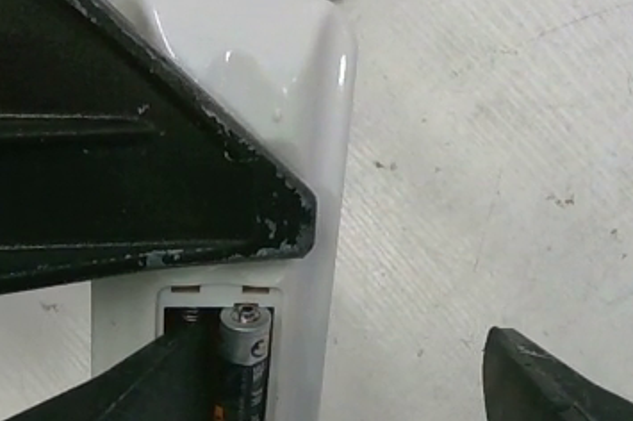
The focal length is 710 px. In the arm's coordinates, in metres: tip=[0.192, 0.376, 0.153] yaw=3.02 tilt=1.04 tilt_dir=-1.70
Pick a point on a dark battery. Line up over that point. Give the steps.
Dark battery: pixel (246, 323)
Where the gripper would land: (342, 343)
Error right in the picture ≈ -0.018 m
Error up in the picture ≈ 0.003 m
Picture right, in the arm's axes = (cos(yaw), sin(yaw)) = (cos(3.02), sin(3.02)) = (-0.993, 0.121)
Picture up, in the arm's axes = (-sin(yaw), cos(yaw)) = (-0.121, -0.993)
Move = error right × picture right + error up × picture up = -0.018 × (-0.993, 0.121) + 0.003 × (-0.121, -0.993) = (0.018, -0.005) m
Target = tip + move = (0.192, 0.376) + (0.018, -0.005) = (0.210, 0.371) m
Distance to move = √(0.018² + (-0.005)²) = 0.019 m
Already lined up (within 0.02 m)? 0.019 < 0.02, so yes
